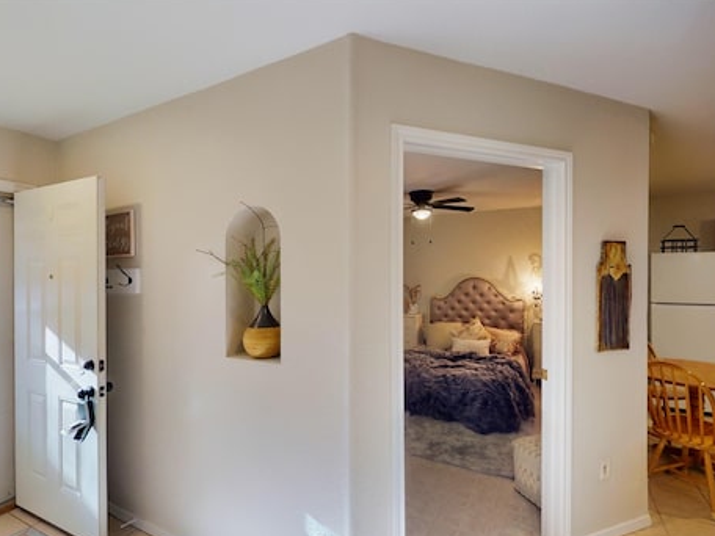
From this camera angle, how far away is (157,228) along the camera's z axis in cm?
234

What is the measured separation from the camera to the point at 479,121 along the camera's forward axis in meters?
1.93

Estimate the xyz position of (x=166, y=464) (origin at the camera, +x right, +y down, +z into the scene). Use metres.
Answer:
(-1.02, 1.06, 2.29)

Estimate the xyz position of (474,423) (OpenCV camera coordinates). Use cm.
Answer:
(107, 143, 390)

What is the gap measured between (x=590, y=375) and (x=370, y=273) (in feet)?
4.55

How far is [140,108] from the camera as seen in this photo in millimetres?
2380

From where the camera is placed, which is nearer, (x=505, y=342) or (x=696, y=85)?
(x=696, y=85)

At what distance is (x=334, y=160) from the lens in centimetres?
171

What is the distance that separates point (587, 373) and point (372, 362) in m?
1.26

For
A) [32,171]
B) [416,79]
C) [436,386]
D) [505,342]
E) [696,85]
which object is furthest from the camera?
[505,342]

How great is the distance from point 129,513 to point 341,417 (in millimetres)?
1691

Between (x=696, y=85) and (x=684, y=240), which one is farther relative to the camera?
(x=684, y=240)

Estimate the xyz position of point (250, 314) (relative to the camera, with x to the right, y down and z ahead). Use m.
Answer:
(-0.56, 0.24, 2.23)

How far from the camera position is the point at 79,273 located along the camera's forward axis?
2.30 meters

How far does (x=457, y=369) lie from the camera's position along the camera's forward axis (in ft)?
14.1

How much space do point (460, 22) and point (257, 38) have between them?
0.77 m

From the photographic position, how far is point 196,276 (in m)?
2.17

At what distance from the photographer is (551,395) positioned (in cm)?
219

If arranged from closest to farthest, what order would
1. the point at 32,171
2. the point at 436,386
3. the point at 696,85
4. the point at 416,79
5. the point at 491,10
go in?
the point at 491,10
the point at 416,79
the point at 696,85
the point at 32,171
the point at 436,386

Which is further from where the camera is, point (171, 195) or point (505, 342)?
point (505, 342)

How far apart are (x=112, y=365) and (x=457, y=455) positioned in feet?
8.57

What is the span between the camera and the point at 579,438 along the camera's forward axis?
2189mm

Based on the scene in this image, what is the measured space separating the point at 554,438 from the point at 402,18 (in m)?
2.06
